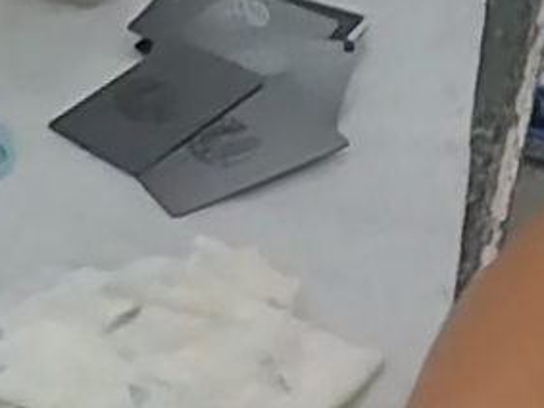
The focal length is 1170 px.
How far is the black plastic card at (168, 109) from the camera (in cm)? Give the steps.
Endpoints: (50, 127), (262, 80)
Real size ≈ 9.5 cm
Apparent size = √((262 − 50)² + (127 − 80)²) = 217 px
Depth = focal length × real size / apparent size = 1170 × 9.5 / 217 = 51.2 cm
